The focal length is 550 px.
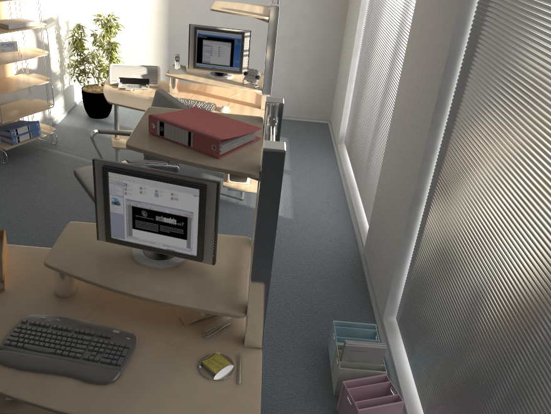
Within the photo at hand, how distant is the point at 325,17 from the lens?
6.04 meters

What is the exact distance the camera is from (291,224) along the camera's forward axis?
4.44m

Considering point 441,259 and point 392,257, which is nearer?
point 441,259

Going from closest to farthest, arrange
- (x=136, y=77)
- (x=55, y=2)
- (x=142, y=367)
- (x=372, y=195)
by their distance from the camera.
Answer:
(x=142, y=367) → (x=372, y=195) → (x=136, y=77) → (x=55, y=2)

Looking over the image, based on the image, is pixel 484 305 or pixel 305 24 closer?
pixel 484 305

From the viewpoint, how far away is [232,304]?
2.12 m

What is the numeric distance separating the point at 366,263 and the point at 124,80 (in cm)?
261

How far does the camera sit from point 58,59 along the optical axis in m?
5.69

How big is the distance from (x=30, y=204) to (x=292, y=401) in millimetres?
2671

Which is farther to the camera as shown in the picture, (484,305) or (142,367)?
(484,305)

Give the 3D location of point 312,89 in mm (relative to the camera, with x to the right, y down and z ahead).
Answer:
(432, -1371, 6431)

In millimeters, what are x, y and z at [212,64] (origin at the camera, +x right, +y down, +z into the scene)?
(-539, -1209, 4671)

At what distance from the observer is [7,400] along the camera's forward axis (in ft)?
7.74

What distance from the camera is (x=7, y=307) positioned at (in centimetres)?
220

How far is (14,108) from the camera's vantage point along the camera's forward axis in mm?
5008

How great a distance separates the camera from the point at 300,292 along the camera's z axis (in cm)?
369

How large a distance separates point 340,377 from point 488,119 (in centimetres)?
147

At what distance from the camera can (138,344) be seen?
210cm

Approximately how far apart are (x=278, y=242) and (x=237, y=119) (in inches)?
82.1

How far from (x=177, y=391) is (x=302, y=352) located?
138 centimetres

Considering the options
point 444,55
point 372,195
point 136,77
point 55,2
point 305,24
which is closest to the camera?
point 444,55

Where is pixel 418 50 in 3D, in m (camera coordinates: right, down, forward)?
(0.82, -0.89, 3.16)

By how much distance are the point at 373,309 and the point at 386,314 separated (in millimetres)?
166
